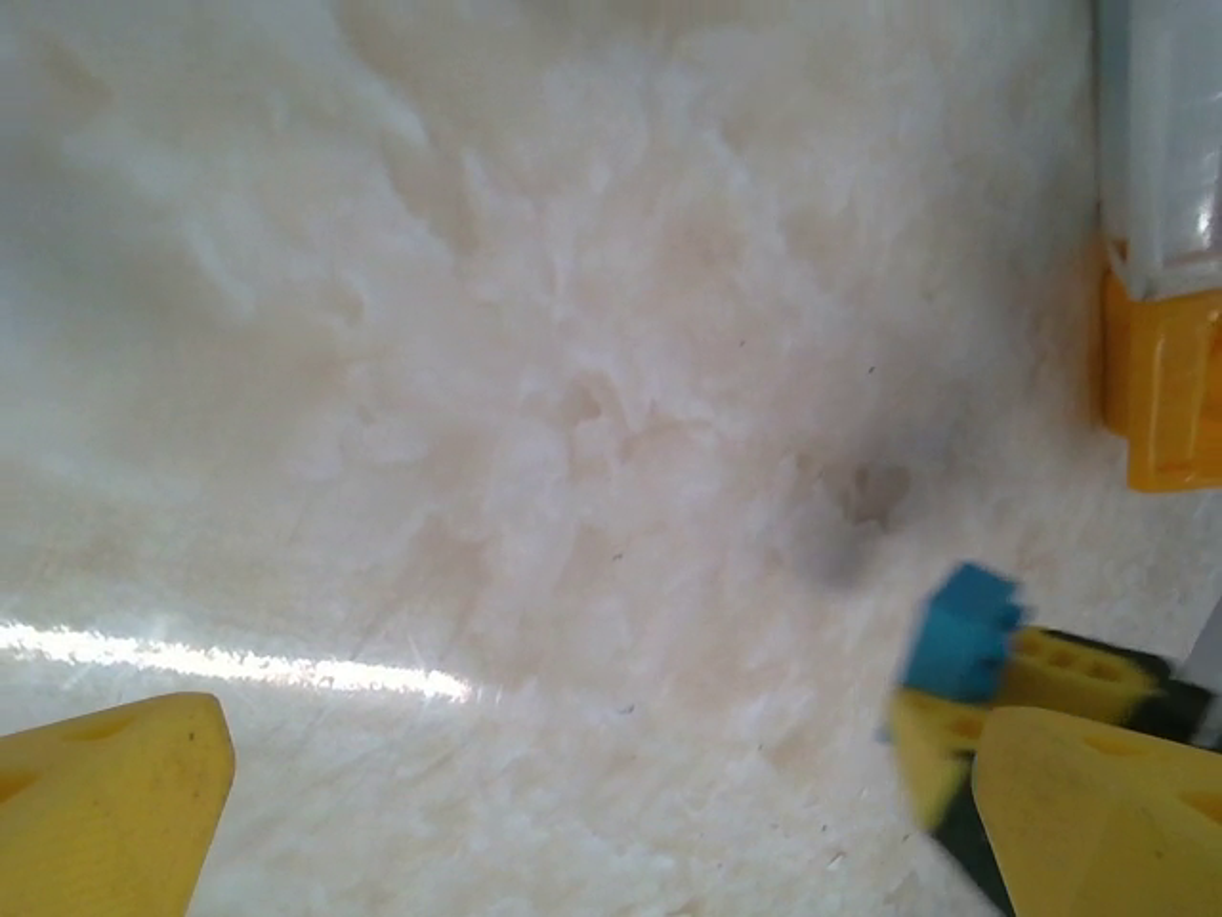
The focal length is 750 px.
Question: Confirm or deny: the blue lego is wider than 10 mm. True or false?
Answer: true

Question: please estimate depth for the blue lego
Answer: 221 mm

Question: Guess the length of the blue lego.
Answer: 42 mm

